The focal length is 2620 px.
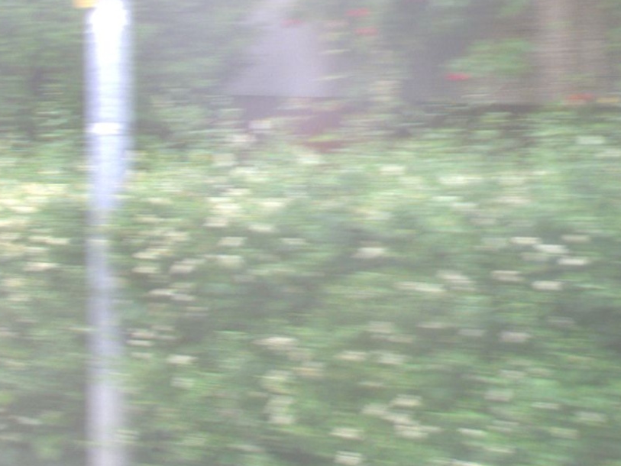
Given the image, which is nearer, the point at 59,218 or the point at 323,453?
the point at 323,453

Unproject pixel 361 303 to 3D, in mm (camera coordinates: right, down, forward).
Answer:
(172, 234, 8760)

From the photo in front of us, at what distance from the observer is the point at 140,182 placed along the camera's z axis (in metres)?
21.1

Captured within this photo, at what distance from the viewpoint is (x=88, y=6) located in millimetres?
18803

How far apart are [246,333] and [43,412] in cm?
152

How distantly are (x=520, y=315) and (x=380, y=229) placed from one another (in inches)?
29.9

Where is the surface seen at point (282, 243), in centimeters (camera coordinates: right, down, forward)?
(-10, 4, 935)

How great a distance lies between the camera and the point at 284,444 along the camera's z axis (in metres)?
9.55

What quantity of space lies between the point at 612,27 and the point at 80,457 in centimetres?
766

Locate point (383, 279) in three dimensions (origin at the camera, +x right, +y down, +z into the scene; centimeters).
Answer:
(25, 16, 885)

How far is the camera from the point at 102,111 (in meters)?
19.0

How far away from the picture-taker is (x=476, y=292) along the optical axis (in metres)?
8.21

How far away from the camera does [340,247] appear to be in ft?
29.4

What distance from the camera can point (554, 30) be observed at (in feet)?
59.5

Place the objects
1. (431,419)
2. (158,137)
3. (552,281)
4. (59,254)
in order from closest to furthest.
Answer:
(552,281), (431,419), (59,254), (158,137)

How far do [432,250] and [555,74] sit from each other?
9.81 m

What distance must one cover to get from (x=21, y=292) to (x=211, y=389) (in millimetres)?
1492

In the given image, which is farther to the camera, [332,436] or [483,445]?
[332,436]

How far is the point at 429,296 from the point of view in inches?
330

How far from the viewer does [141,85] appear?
18875mm

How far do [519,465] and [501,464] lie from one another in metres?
0.10

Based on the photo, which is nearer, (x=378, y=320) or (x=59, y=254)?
(x=378, y=320)

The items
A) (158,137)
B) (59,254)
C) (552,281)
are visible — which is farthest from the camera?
(158,137)
